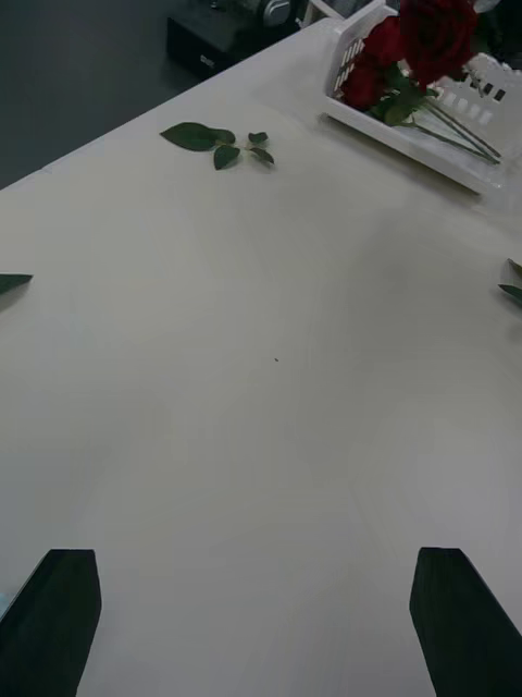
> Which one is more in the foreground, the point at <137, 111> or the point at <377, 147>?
The point at <377, 147>.
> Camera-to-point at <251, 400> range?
Around 39.8 cm.
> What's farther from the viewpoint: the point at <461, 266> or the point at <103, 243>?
The point at <461, 266>.
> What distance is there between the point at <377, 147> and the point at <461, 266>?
Around 26.5 cm.
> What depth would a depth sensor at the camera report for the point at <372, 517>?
Around 36.3 cm.
